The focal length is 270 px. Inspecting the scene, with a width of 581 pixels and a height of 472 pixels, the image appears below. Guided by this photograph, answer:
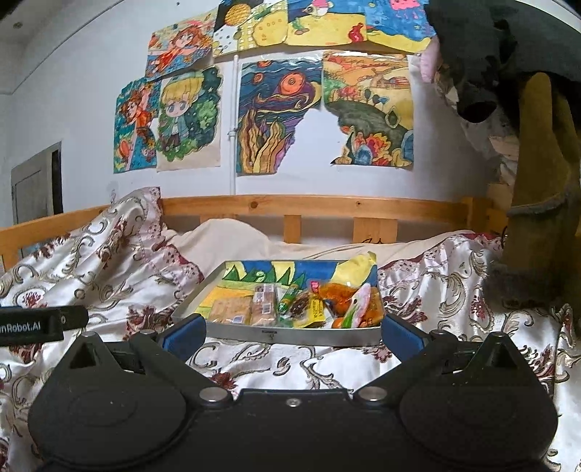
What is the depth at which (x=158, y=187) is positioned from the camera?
79.0 cm

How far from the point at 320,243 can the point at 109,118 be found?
1.006 m

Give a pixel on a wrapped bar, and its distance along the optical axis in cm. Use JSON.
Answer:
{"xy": [264, 304], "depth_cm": 46.1}

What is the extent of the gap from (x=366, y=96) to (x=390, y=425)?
2.664ft

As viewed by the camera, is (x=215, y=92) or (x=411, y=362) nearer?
(x=411, y=362)

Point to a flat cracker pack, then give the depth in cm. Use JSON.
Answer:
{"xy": [231, 311], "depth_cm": 46.5}

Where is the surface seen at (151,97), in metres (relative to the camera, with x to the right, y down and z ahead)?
(-0.529, -0.570, 0.790)

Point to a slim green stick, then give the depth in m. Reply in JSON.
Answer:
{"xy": [288, 303], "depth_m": 0.454}

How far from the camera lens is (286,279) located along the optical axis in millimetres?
604

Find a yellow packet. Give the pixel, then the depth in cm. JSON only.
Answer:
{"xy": [317, 312], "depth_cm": 42.5}

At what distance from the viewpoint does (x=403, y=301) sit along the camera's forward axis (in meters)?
0.471

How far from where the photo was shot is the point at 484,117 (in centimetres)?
35.8

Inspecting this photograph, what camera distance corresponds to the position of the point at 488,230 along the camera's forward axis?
0.579m

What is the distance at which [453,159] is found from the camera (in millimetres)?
663

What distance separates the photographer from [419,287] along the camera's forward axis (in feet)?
1.502

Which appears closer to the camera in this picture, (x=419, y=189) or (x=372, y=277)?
(x=372, y=277)

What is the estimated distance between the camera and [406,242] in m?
0.697

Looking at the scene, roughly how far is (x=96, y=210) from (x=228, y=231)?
425mm

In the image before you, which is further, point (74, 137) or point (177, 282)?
point (74, 137)

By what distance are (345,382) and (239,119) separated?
767 mm

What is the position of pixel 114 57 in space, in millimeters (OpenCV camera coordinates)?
(-798, -863, 772)
